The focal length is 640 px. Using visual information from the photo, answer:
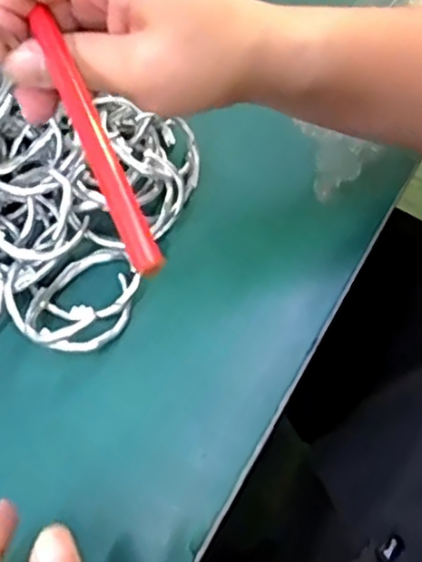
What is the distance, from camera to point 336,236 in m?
0.375

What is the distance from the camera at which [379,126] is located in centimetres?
29.5

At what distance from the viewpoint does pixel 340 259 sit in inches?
14.58

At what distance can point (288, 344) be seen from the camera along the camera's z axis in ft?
1.174

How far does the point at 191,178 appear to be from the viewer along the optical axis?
0.385m

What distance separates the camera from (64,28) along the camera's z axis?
9.61 inches

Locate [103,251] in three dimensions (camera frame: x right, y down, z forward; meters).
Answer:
(-0.060, -0.019, 0.374)

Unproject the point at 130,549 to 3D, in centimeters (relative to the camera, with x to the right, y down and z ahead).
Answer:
(-3.6, 12.0, 33.4)

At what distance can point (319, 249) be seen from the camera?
0.375m

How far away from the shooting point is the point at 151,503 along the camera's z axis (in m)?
0.339

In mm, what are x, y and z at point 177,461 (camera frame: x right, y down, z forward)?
(-15, 85, 345)

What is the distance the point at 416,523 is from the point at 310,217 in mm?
185

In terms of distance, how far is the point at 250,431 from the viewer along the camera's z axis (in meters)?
0.347
